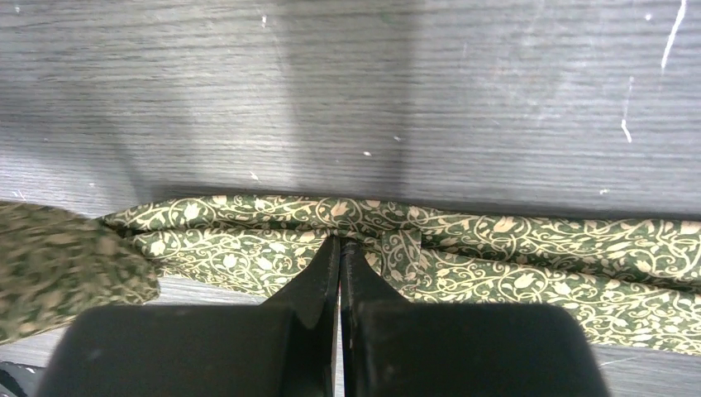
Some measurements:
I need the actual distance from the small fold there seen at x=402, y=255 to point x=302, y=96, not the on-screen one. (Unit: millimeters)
64mm
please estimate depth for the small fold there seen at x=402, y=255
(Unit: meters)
0.128m
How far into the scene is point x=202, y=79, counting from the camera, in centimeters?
11.6cm
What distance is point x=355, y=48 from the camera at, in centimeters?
10.2cm
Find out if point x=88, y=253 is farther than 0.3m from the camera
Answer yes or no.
no
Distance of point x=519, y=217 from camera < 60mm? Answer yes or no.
no
